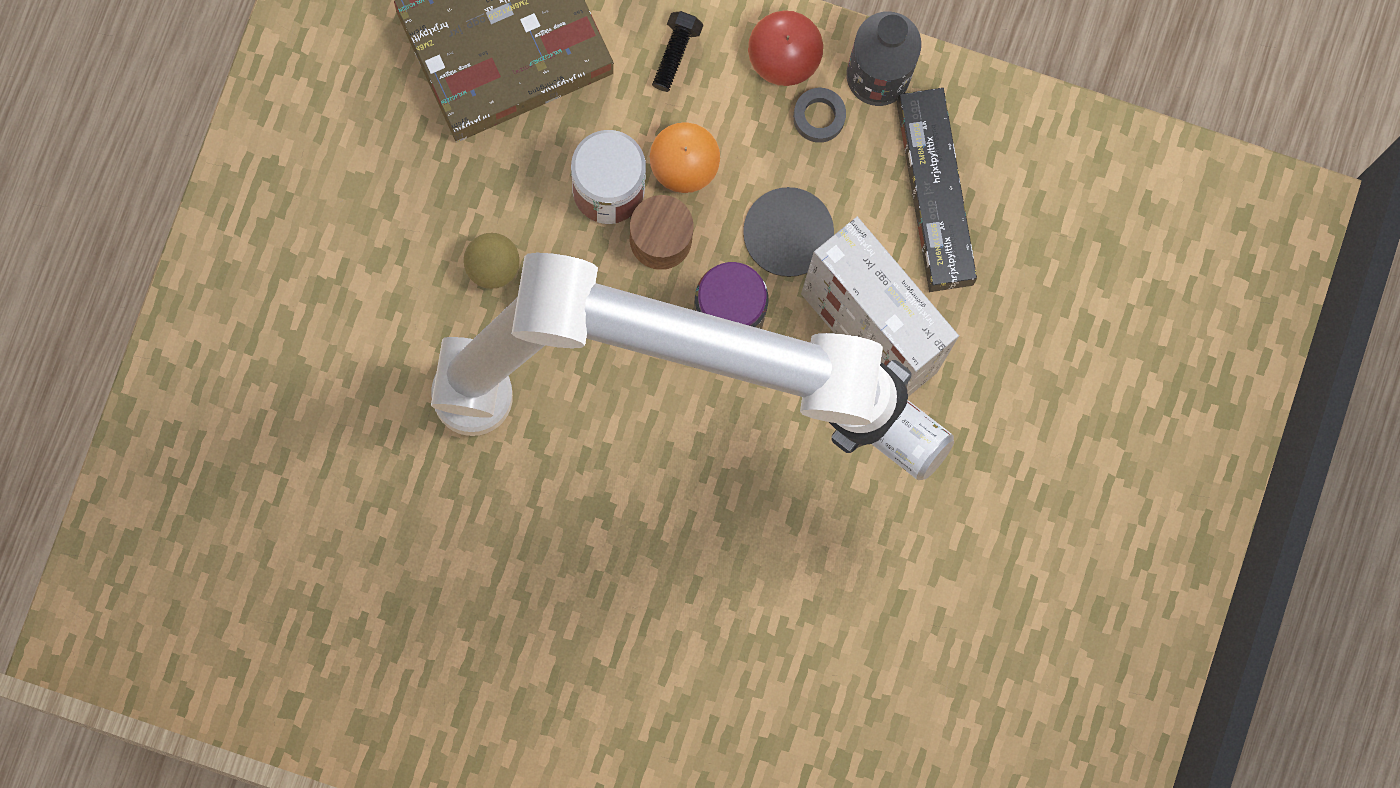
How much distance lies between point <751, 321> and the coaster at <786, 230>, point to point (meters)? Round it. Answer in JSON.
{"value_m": 0.2}
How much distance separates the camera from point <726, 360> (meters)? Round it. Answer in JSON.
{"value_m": 2.8}
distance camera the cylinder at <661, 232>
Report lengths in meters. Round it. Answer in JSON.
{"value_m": 3.3}
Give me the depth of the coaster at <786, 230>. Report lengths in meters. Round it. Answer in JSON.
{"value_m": 3.4}
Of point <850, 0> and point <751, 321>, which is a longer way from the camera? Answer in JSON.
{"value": "point <850, 0>"}
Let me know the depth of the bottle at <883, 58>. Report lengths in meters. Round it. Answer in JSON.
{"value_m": 3.3}
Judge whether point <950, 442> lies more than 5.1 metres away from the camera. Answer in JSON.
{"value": false}
